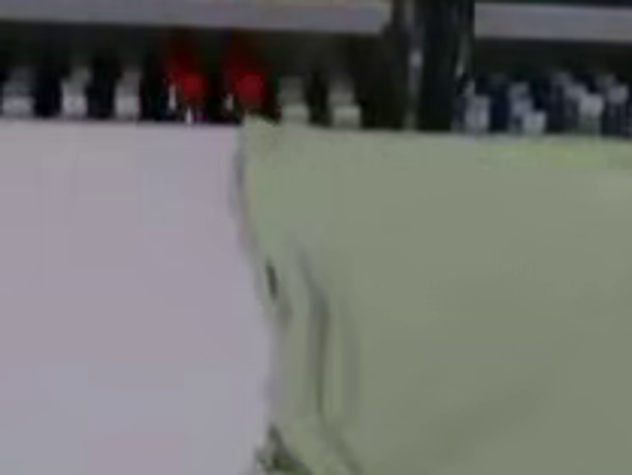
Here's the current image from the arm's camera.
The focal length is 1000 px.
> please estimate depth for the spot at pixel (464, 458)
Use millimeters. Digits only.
328
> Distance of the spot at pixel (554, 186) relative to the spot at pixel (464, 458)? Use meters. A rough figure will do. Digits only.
0.26
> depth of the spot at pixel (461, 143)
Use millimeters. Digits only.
611
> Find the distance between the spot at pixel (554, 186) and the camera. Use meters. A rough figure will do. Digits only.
0.56
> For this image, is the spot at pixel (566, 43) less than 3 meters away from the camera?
yes
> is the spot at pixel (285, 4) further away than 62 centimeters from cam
yes
